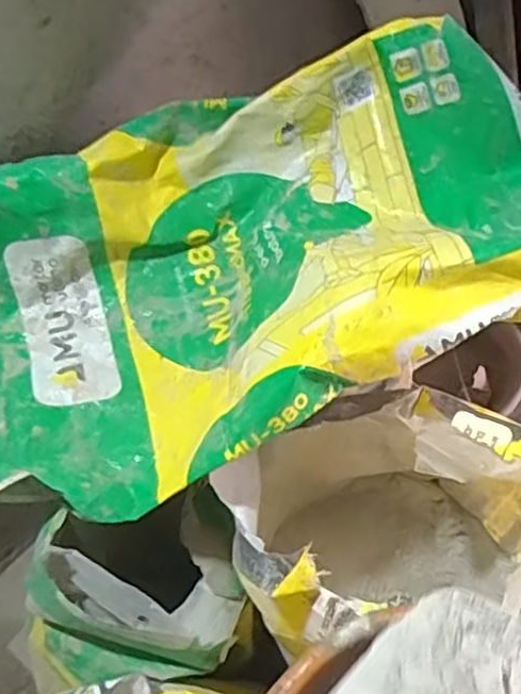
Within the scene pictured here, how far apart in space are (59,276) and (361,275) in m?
0.317

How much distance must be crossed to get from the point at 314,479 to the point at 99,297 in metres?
0.319

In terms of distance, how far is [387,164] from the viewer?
0.715 m

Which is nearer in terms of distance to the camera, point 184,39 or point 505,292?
point 505,292

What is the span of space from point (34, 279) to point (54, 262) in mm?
27

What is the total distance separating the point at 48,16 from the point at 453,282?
1.458 feet

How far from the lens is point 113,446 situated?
65.7 cm

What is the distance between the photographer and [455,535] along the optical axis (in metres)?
0.863

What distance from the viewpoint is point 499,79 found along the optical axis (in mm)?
668

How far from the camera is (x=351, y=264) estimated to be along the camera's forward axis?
1.961 feet

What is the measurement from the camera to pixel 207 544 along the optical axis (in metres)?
0.710

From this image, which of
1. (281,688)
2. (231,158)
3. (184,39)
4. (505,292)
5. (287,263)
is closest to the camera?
(281,688)

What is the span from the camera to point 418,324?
1.875ft

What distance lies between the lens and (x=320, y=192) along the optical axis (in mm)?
725

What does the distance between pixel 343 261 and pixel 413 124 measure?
198mm

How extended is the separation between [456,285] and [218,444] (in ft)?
0.783

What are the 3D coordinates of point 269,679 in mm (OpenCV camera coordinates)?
(11, 450, 922)

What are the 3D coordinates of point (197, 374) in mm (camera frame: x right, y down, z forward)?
(-59, 27, 675)

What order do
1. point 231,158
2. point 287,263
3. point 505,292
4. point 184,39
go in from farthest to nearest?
point 184,39 → point 231,158 → point 287,263 → point 505,292

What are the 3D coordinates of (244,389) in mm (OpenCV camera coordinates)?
(-13, 37, 608)

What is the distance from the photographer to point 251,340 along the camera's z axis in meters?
0.641

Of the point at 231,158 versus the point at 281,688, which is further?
the point at 231,158

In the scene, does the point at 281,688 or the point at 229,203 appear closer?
the point at 281,688
